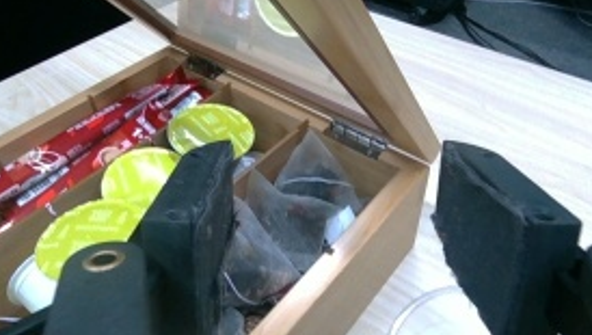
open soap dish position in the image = Open soap dish not found.
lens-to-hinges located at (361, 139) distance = 28.0 cm.
